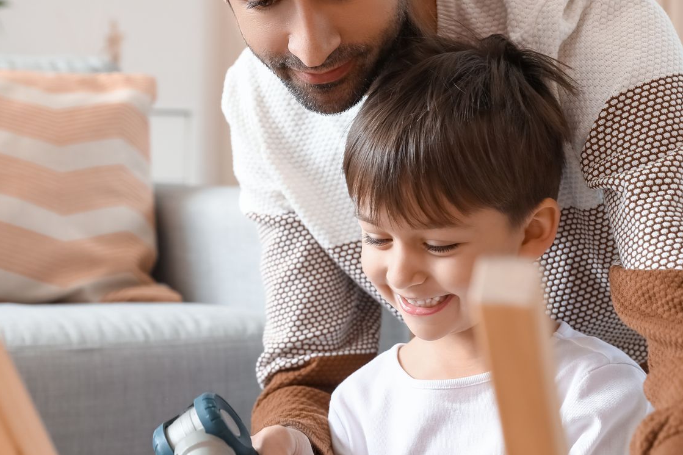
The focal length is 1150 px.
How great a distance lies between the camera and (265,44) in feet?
3.35

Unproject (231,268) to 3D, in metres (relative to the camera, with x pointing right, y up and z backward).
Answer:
(-0.18, -0.07, -1.88)

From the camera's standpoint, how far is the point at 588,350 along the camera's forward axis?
40.6 inches

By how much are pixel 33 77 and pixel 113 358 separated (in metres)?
0.70

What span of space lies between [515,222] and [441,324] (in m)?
0.11

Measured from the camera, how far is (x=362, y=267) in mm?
1137

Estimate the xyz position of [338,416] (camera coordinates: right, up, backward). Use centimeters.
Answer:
(0, -18, -112)

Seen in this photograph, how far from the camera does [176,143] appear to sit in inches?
156

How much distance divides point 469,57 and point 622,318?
263 mm

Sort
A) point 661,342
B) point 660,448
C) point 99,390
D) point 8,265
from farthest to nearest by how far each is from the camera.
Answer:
point 8,265 → point 99,390 → point 661,342 → point 660,448

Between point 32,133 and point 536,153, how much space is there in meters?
1.13

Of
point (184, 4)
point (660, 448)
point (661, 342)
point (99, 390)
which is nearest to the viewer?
point (660, 448)

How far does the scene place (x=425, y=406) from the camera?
3.48ft

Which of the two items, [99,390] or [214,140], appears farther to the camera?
[214,140]

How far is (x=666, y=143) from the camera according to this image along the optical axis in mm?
938

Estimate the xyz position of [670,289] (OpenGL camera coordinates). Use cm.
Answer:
(25, -5, -88)

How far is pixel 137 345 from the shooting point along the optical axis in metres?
1.54

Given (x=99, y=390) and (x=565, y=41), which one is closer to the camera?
(x=565, y=41)

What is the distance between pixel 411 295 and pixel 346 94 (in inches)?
7.6

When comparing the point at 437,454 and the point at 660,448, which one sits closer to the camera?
the point at 660,448

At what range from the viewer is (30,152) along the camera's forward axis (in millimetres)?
1884

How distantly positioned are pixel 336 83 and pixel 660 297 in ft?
1.12

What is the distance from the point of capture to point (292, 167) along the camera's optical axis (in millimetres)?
1201
